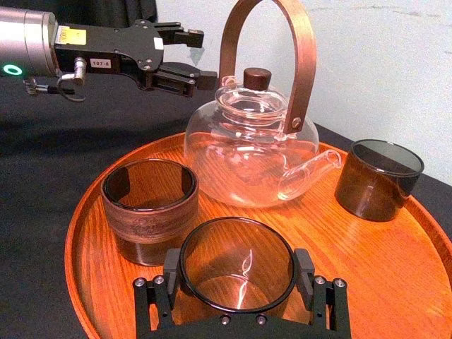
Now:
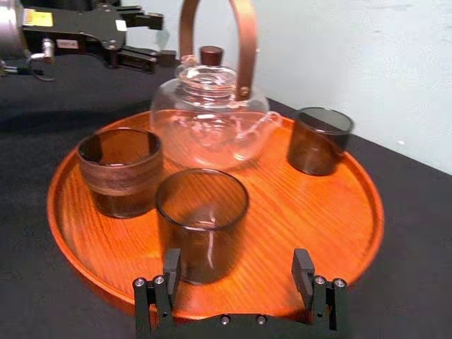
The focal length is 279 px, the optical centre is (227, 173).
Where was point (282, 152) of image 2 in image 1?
[330, 189]
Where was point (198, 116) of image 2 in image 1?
[237, 147]
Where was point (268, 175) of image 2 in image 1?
[315, 217]
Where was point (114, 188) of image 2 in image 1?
[141, 235]
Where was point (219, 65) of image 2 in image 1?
[266, 90]
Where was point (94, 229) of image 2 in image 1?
[114, 278]
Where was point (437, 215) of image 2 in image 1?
out of view
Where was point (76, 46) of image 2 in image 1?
[110, 65]
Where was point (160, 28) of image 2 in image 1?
[200, 46]
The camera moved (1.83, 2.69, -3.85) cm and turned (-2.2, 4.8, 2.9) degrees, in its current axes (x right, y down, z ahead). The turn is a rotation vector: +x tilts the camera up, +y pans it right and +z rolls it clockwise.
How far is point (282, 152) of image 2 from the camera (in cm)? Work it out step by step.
Same point in image 1: (330, 189)
Lens distortion: small
Corrected for the turn = (330, 189) rotated by (2.2, -4.8, -2.9) degrees = (304, 173)
Parallax in x = 304 − 282 = 22 px
Pixels from centre = 304 − 227 = 77 px
Depth = (focal length × move right − pixels from centre × move ahead) / parallax = (279 × 1.83 − 77 × (-3.85)) / 22 = (510.57 − (-296.45)) / 22 = 807.02 / 22 = 36.7 cm
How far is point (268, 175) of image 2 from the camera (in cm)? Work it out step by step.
Same point in image 1: (315, 217)
Lens distortion: small
Corrected for the turn = (315, 217) rotated by (2.2, -4.8, -2.9) degrees = (291, 201)
Parallax in y = 201 − 175 = 26 px
Pixels from centre = 201 − 173 = 28 px
Depth = (focal length × move down − pixels from centre × move ahead) / parallax = (279 × 2.69 − 28 × (-3.85)) / 26 = (750.51 − (-107.8)) / 26 = 858.31 / 26 = 33.0 cm
